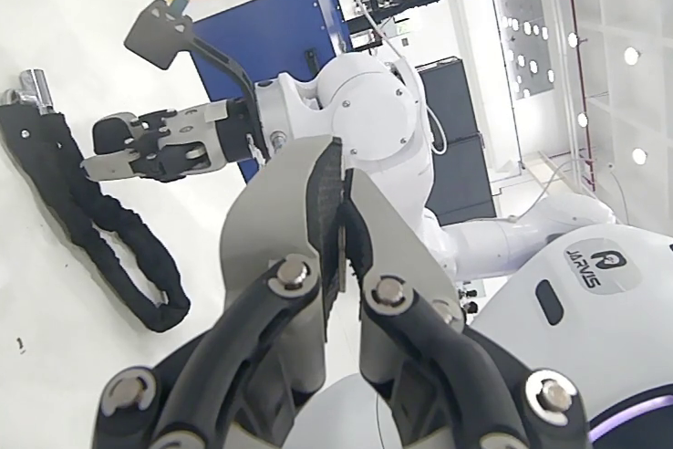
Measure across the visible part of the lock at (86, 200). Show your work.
Real span ≈ 26.9 cm
Edge pixels: (10, 91), (174, 325)
Apparent span = √((174 - 10)² + (325 - 91)²) = 286 px
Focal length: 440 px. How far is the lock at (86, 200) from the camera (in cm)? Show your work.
Depth = focal length × real span / apparent span = 440 × 26.9 / 286 = 41.4 cm
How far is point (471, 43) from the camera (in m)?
6.475
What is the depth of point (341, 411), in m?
0.597
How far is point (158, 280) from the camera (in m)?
0.471
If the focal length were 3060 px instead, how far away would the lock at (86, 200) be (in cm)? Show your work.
Depth = focal length × real span / apparent span = 3060 × 26.9 / 286 = 287.8 cm
